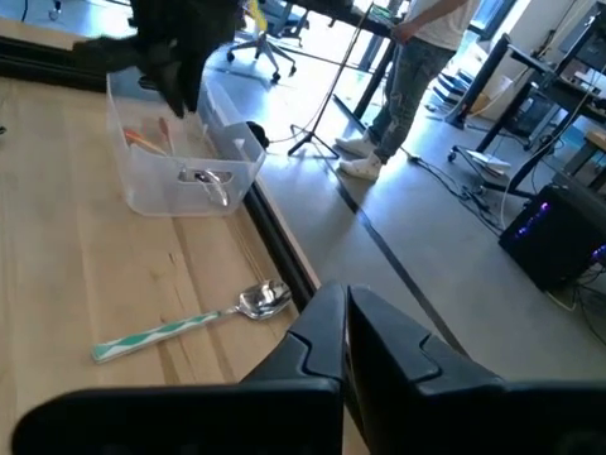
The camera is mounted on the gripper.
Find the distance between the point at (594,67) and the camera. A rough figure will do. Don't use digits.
two hundred sixty-two centimetres

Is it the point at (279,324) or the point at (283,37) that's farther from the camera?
the point at (283,37)

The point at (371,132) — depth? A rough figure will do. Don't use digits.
two hundred seventy-three centimetres

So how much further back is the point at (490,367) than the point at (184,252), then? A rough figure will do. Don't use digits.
one hundred thirty-seven centimetres

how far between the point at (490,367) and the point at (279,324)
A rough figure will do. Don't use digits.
one hundred seventy-two centimetres

